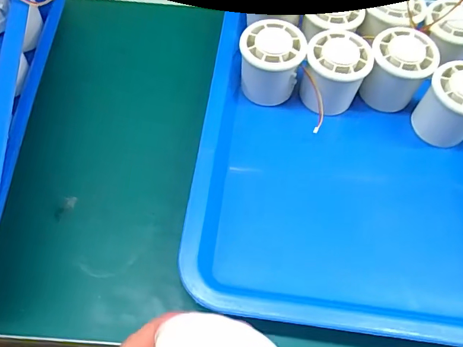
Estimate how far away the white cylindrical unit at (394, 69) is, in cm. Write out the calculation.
Opposite edges: (424, 33), (366, 104)
Real size: about 8.3 cm
Apparent size = sqrt((424 - 366)^2 + (104 - 33)^2) = 92 px
Focal length: about 420 px
Depth = focal length * real size / apparent size = 420 * 8.3 / 92 = 37.9 cm
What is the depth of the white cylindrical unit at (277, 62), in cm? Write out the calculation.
Opposite edges: (271, 19), (271, 106)
Real size: about 7.9 cm
Apparent size = 106 - 19 = 87 px
Depth = focal length * real size / apparent size = 420 * 7.9 / 87 = 38.1 cm
